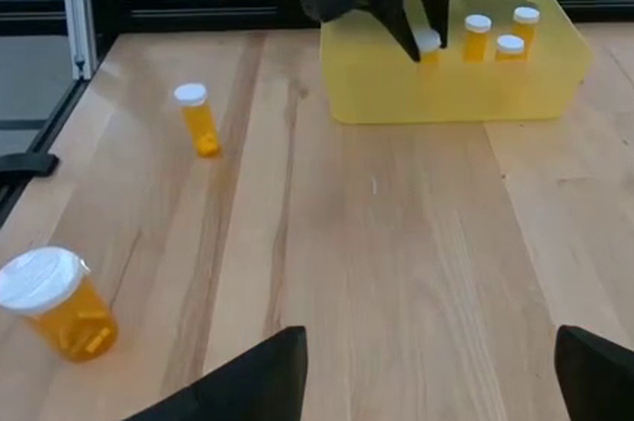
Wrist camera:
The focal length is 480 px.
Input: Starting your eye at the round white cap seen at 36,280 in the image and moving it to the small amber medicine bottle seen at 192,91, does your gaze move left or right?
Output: right
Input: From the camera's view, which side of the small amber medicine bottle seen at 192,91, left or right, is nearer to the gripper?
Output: right
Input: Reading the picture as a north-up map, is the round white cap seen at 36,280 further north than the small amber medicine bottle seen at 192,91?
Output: no
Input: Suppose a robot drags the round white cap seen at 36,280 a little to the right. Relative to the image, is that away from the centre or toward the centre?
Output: toward the centre
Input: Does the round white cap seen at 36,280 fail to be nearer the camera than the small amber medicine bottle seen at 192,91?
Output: no
